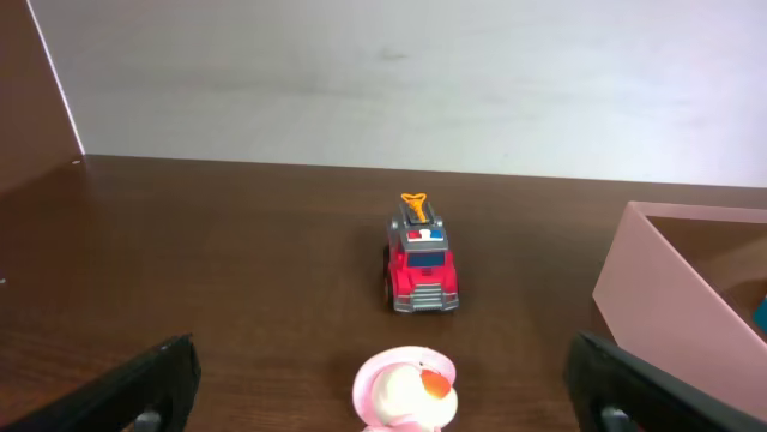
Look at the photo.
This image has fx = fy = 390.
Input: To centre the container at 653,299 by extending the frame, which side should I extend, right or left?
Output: right
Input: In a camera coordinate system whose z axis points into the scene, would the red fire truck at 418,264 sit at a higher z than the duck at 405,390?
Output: yes
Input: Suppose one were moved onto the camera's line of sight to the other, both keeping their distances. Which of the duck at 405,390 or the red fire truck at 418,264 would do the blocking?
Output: the duck
